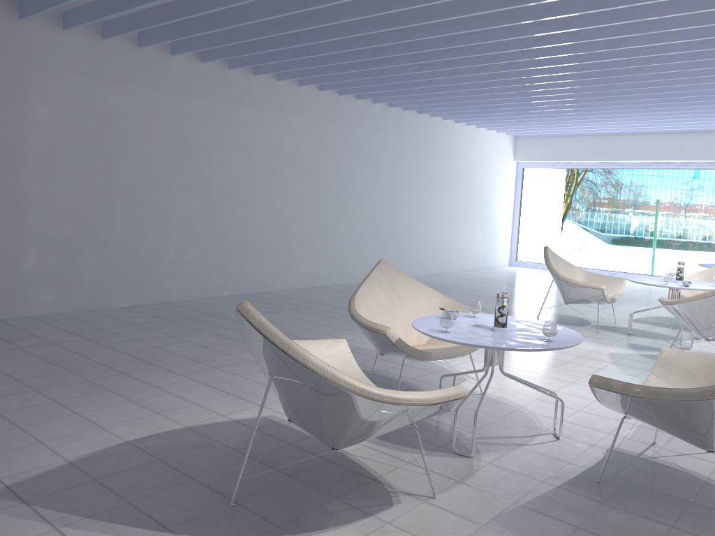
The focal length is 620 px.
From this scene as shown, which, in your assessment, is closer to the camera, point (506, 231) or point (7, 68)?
point (7, 68)

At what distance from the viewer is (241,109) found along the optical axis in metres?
6.81

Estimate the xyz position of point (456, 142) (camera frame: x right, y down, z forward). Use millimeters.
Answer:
(1632, -2056, 10158)

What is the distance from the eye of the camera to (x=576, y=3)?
4.17 m

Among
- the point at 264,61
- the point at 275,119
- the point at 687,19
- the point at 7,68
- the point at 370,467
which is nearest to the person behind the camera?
the point at 370,467

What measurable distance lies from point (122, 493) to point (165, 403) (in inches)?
40.1

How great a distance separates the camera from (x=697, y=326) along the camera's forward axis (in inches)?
183

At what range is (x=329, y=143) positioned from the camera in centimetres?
790

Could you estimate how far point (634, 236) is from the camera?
12062 millimetres

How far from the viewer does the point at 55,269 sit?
5470 mm

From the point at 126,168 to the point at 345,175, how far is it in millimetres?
3115

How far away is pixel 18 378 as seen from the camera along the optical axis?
3.62m

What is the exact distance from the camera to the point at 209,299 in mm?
6649

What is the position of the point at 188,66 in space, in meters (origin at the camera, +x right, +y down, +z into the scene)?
(-1.70, -2.04, 6.26)

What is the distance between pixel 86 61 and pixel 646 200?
10214mm

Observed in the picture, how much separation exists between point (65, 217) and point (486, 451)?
4.32 metres

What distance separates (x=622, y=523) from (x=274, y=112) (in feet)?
19.5

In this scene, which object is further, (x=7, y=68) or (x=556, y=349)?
(x=7, y=68)

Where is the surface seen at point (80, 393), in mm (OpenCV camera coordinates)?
(-1521, 693, 3403)

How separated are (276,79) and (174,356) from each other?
4.00 meters

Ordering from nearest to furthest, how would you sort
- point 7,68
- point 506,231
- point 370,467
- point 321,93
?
point 370,467, point 7,68, point 321,93, point 506,231

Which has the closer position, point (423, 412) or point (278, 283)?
point (423, 412)

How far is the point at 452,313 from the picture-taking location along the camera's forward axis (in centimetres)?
321
